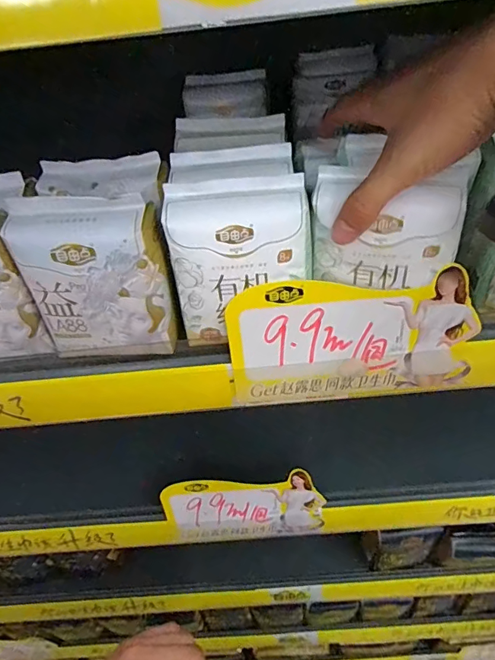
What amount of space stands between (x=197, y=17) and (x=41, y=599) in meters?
0.79

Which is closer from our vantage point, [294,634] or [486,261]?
[486,261]

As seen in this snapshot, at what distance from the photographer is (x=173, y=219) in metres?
0.29

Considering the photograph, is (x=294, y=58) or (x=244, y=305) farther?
(x=294, y=58)

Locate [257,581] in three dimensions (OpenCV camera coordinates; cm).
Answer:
(1.5, 37.8, 67.0)

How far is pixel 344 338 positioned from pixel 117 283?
163mm

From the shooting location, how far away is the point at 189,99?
500 mm

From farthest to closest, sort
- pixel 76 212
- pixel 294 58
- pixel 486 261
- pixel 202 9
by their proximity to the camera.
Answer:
pixel 294 58 → pixel 486 261 → pixel 76 212 → pixel 202 9

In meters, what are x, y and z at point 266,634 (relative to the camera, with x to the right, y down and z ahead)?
(0.035, 0.555, 0.810)

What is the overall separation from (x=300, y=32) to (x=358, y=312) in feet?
1.29

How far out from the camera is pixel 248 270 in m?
0.30

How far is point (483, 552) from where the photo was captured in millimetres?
594

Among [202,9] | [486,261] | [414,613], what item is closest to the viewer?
[202,9]

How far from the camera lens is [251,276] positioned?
0.30 m

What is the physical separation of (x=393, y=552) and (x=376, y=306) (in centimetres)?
44.7

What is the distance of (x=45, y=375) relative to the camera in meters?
0.35

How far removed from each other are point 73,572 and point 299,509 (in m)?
0.38

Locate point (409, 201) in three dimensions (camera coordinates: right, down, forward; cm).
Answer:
(9.8, -7.7, 27.6)

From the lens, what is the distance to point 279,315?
31.9cm

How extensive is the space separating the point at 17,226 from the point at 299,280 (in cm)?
18.5

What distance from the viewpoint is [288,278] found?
305mm

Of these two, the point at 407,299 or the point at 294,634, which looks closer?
the point at 407,299

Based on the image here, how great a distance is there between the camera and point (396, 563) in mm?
627
